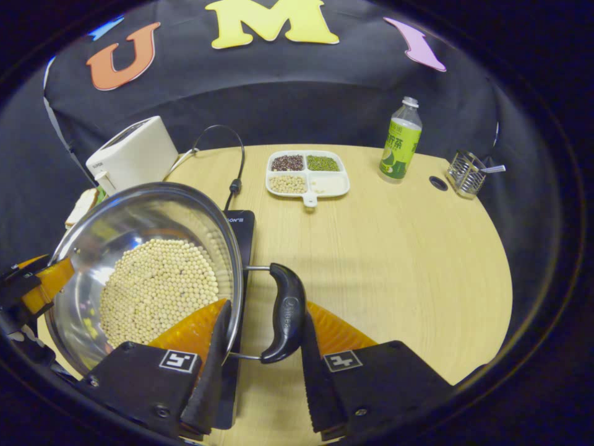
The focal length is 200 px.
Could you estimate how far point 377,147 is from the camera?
61.9 centimetres

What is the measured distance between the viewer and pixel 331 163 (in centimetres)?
41.1

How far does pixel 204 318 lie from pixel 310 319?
67mm

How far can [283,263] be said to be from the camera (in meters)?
0.273

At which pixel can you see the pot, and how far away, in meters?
(140, 230), 0.203 meters

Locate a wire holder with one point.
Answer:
(465, 174)

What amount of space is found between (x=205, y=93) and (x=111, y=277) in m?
0.564

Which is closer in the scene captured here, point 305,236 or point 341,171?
point 305,236

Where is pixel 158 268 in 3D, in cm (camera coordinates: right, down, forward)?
(-16.1, 6.1, 18.5)

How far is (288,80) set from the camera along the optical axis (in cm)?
42.1

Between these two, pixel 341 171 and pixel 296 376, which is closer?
pixel 296 376

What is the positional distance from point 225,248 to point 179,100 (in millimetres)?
577

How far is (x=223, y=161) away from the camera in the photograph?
17.41 inches

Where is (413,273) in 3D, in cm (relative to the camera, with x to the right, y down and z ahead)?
(18.3, 8.4, 26.0)

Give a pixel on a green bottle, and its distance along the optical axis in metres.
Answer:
(399, 142), 0.314 metres

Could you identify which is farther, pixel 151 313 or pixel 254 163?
pixel 254 163

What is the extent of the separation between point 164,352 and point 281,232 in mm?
261

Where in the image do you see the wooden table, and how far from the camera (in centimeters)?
(388, 267), 26.8 centimeters

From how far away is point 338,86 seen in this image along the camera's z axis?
0.441m

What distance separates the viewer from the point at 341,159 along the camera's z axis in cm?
44.8

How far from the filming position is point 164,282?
0.575 ft
